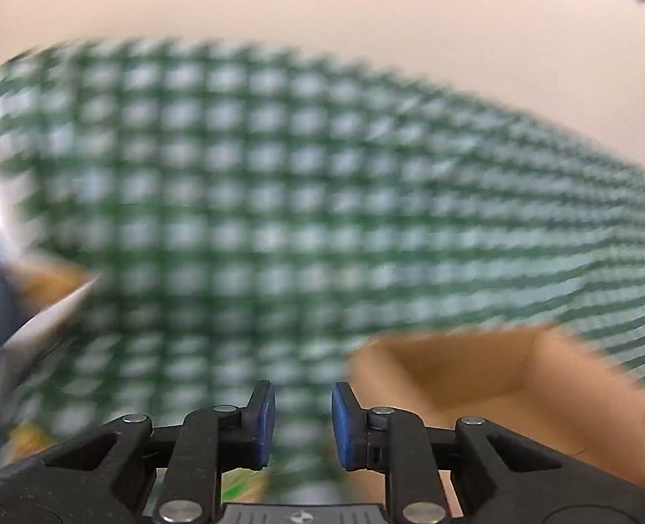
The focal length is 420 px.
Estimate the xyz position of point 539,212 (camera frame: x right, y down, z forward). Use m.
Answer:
(0.461, -0.111, 0.793)

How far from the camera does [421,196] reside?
0.675 metres

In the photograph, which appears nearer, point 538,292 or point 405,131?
point 405,131

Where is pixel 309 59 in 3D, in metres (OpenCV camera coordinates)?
(-0.018, -0.327, 0.610)

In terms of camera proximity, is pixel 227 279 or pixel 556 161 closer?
pixel 227 279

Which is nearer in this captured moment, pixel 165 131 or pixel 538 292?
pixel 165 131

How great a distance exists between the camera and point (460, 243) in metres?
0.711

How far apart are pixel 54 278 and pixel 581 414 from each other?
0.624 m

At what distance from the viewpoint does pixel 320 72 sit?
0.608 m

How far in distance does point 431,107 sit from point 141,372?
62.7 centimetres

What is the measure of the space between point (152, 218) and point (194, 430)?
441 mm

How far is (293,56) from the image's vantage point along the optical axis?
0.600 m

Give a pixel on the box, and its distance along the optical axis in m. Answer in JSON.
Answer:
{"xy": [511, 382], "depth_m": 0.488}

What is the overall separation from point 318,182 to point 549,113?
758 millimetres

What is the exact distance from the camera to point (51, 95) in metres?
0.418

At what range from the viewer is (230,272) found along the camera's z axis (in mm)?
526

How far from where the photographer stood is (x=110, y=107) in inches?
18.75

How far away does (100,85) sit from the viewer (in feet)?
1.556
